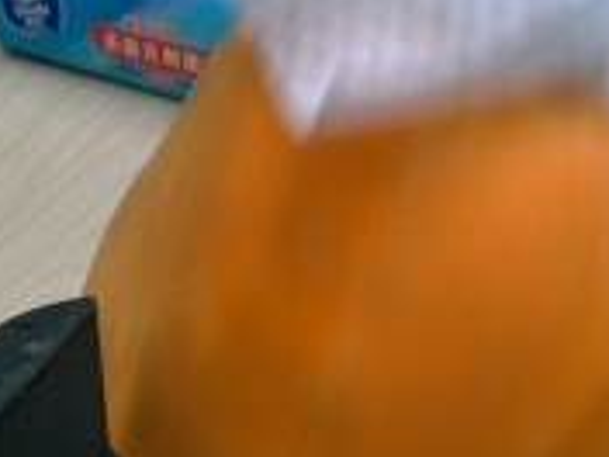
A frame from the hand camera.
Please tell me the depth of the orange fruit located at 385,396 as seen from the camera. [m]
0.077
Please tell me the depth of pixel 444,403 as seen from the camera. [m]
0.077
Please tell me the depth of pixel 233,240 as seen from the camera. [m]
0.090
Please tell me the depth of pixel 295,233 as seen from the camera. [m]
0.096
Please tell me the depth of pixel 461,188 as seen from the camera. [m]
0.081
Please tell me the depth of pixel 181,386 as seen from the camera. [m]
0.086
